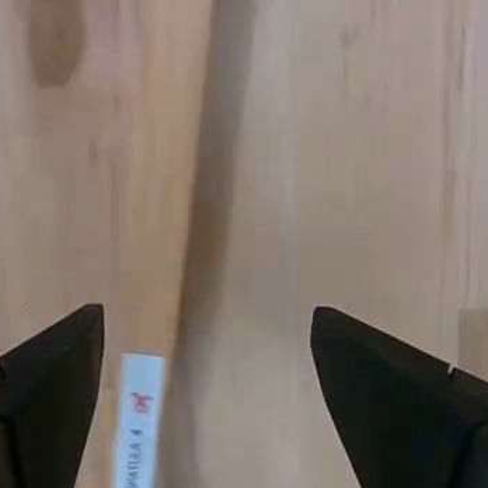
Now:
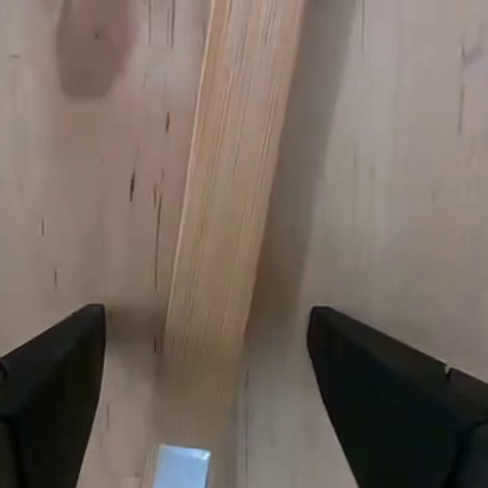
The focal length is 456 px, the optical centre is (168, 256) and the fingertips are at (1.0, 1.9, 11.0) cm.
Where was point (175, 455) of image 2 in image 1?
[135, 360]
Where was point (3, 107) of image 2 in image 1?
out of view
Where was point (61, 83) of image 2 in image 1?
[33, 75]
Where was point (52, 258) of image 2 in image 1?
[35, 226]
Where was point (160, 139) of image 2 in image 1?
[112, 114]
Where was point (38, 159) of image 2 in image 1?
[20, 138]
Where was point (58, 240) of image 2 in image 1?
[39, 206]
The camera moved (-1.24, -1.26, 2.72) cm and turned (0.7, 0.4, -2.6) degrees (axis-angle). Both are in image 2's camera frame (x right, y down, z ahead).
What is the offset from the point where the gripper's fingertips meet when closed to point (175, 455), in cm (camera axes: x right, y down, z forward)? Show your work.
Same point in image 1: (135, 360)
Lens distortion: small
Corrected for the turn = (135, 360) rotated by (-0.7, -0.4, 2.6) degrees = (127, 364)
Parallax in y = 364 - 455 = -91 px
Pixels from centre = 364 - 256 = 108 px
Depth = (focal length * move down - pixels from centre * move ahead) / parallax = (456 * (-1.26) - 108 * 2.72) / (-91) = (-574.56 - 293.76) / (-91) = -868.32 / (-91) = 9.5 cm
Right of the camera = (x - centre x) * depth / focal length = (175 - 168) * 9.5 / 456 = 0.1 cm
Down from the camera = (y - centre y) * depth / focal length = (455 - 256) * 9.5 / 456 = 4.1 cm
Offset = (right, down, depth) - fingertips = (0.1, 4.1, 9.5) - (1.0, 1.9, 11.0) = (-0.9, 2.2, -1.5) cm
Is that point where the fingertips would close? maybe
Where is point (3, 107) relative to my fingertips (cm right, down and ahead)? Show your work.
Same point in image 1: out of view, so can't triangulate
Depth ~ 9.5 cm
Right of the camera = (x - centre x) * depth / focal length = (3 - 168) * 9.5 / 456 = -3.4 cm
Down from the camera = (y - centre y) * depth / focal length = (107 - 256) * 9.5 / 456 = -3.1 cm
Offset = (right, down, depth) - fingertips = (-3.4, -3.1, 9.5) - (1.0, 1.9, 11.0) = (-4.4, -5.0, -1.5) cm
Is that point where the fingertips would close? no
